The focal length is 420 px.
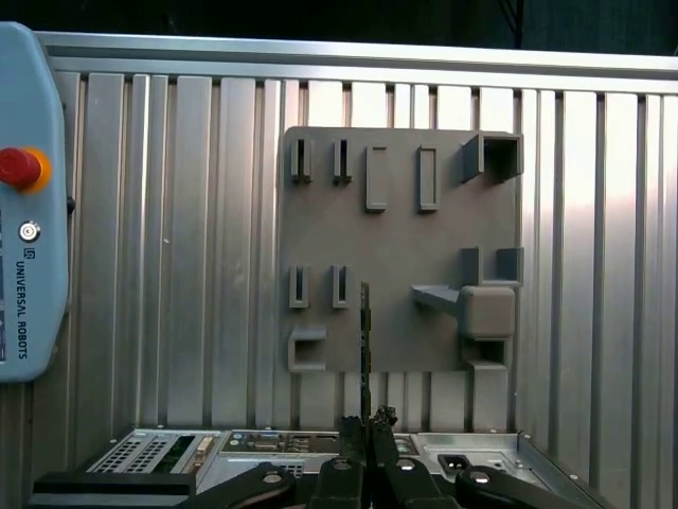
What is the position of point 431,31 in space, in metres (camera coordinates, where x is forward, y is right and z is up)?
(1.211, 0.274, 0.665)

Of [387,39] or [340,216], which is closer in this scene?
[340,216]

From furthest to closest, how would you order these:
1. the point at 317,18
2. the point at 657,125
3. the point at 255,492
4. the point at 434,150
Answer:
the point at 317,18, the point at 657,125, the point at 434,150, the point at 255,492

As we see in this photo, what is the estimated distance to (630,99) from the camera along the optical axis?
0.390 m

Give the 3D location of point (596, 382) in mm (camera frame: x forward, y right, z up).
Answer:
(384, 240, -113)

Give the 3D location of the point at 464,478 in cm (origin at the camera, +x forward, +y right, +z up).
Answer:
(10.6, 3.2, -5.6)

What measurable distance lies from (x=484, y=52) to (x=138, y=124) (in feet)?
1.058

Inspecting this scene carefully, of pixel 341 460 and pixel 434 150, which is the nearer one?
pixel 341 460

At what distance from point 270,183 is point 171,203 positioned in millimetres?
90

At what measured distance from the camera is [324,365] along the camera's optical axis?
0.339 m

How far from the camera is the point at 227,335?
1.227 ft

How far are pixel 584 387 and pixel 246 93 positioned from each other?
40.9cm

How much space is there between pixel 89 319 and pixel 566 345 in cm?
43.2

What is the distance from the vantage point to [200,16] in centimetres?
119.5

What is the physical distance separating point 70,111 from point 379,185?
0.282m

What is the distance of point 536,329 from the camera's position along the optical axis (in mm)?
382

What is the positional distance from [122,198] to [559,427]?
0.449 meters

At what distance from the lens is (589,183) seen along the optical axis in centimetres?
38.7

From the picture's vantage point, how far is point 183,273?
1.225 feet

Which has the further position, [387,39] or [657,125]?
[387,39]

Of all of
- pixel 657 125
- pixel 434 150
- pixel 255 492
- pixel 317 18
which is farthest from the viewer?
pixel 317 18

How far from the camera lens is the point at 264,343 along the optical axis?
0.375 metres

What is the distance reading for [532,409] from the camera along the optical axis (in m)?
0.382
